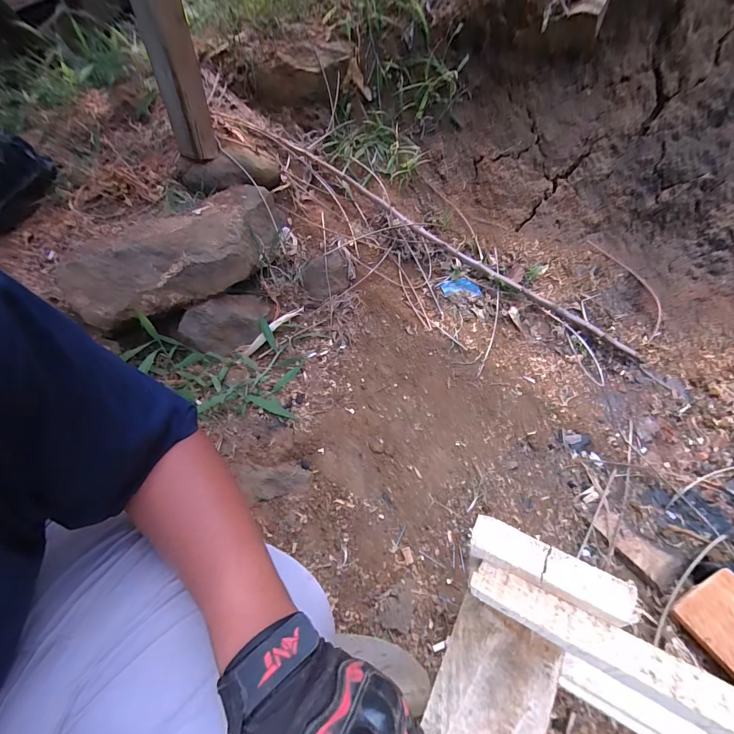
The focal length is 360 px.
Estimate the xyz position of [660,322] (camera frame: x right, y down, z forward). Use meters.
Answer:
(0.671, -0.101, 0.824)

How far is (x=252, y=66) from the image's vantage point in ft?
3.350

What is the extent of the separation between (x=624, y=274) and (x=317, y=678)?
99.9 cm

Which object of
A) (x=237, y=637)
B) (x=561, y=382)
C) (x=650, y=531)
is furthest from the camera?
(x=561, y=382)

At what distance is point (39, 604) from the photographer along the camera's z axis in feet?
1.046

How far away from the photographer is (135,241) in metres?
0.664

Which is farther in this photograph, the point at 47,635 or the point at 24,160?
the point at 24,160

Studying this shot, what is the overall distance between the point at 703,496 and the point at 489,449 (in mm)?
365

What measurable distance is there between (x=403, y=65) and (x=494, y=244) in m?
0.560

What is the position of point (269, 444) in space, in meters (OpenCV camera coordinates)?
(-0.166, 0.132, 0.612)

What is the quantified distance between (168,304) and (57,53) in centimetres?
163.7

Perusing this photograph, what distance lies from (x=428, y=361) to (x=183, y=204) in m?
0.639

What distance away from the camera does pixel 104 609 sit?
316mm

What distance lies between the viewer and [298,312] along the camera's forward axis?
30.59 inches

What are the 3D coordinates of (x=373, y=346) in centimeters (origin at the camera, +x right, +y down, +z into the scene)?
(1.3, -4.1, 73.8)

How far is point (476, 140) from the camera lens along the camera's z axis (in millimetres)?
967

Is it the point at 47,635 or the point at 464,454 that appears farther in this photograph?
the point at 464,454

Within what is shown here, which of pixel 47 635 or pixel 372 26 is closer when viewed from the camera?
pixel 47 635

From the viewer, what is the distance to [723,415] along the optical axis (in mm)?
704

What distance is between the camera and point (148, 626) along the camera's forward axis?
0.302 metres

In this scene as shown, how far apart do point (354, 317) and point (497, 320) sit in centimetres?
32.1

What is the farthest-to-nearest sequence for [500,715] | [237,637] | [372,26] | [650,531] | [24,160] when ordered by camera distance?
1. [372,26]
2. [24,160]
3. [650,531]
4. [500,715]
5. [237,637]

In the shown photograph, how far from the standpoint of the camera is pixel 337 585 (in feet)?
1.733
